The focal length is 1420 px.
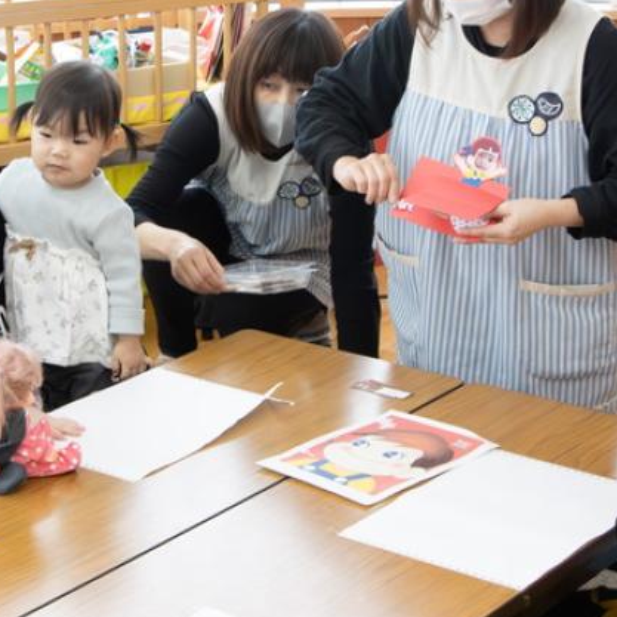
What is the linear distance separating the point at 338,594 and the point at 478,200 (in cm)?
88

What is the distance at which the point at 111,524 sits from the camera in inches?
68.6

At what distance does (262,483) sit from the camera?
1.86 metres

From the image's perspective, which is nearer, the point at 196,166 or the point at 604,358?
the point at 604,358

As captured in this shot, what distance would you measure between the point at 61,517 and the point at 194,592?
0.28 m

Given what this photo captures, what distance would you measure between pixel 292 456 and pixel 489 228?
1.79 ft

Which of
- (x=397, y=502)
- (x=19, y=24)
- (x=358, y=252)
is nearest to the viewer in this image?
(x=397, y=502)

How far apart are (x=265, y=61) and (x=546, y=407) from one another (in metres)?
1.12

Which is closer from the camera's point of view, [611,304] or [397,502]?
[397,502]

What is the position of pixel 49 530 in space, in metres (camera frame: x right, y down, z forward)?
(-0.32, 0.27, 1.73)

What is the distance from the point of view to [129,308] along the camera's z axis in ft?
8.41

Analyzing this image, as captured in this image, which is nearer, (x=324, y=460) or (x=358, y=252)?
(x=324, y=460)

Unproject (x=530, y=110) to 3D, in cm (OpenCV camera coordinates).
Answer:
(37, -33, 237)

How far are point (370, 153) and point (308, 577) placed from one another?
1.12 meters

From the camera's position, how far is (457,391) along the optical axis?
7.20 ft

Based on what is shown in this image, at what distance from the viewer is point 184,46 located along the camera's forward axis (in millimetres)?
4313

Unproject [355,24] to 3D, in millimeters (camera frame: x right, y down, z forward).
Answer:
(176, -1061, 5330)

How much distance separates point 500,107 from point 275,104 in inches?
27.2

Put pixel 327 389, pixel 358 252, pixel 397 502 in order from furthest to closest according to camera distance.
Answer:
pixel 358 252, pixel 327 389, pixel 397 502

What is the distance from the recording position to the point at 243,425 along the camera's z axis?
2.06m

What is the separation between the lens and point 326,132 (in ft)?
8.43

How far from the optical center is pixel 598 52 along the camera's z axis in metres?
2.33

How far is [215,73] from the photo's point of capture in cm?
419
